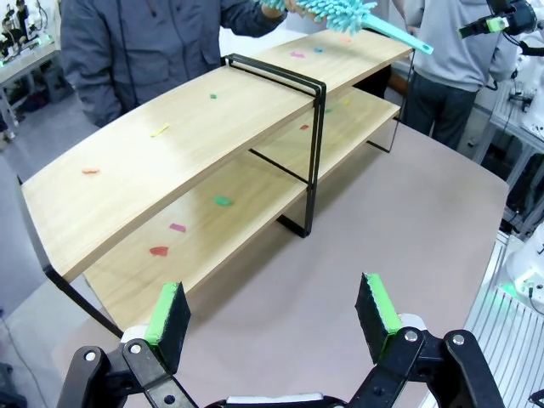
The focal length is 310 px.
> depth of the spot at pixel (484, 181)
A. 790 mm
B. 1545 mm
A. 790 mm
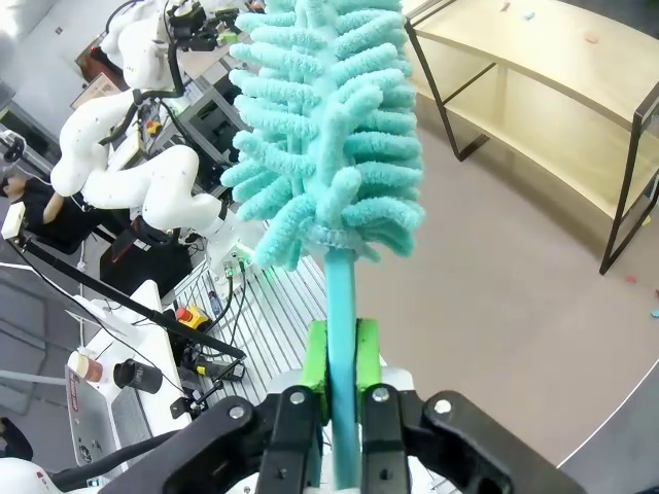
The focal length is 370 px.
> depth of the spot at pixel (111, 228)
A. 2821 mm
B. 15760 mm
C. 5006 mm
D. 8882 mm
A. 2821 mm
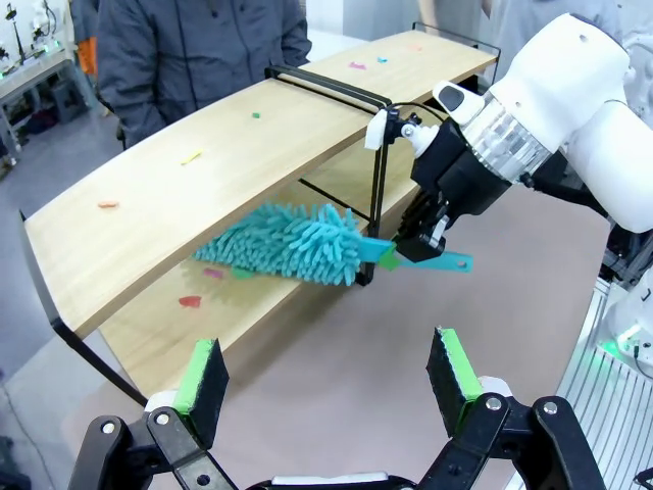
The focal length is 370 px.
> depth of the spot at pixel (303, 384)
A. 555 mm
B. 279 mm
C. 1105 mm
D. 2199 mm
A. 555 mm
